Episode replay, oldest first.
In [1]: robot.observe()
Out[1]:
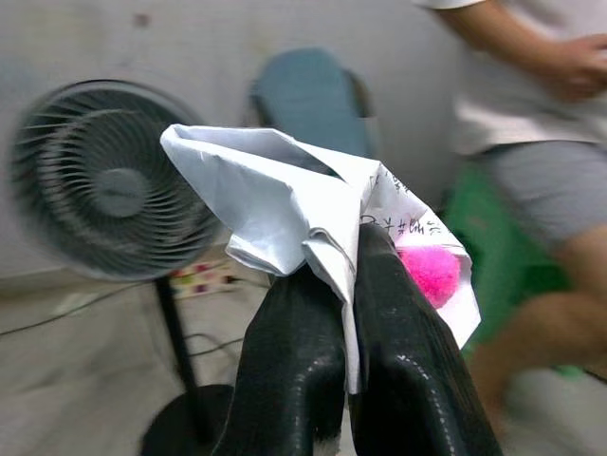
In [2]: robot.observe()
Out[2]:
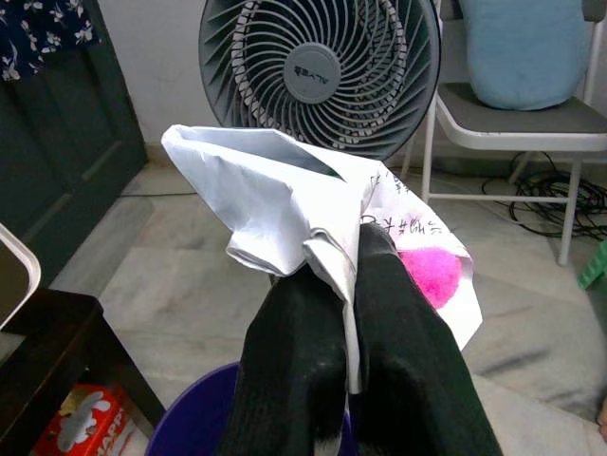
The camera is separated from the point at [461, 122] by 90.6 centimetres.
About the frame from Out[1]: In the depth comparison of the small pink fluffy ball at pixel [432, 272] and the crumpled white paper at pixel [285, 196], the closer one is the crumpled white paper.
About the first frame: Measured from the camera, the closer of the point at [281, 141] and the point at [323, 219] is the point at [323, 219].
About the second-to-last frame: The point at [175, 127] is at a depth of 9.0 centimetres.
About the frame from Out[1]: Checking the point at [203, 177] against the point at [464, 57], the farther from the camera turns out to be the point at [464, 57].
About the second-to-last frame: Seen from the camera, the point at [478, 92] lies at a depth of 79.4 centimetres.
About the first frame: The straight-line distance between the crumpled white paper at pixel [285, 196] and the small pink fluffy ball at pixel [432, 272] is 5.0 centimetres.
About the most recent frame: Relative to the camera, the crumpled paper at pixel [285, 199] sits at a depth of 7.5 centimetres.
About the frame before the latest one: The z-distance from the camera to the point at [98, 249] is 49.9 centimetres.
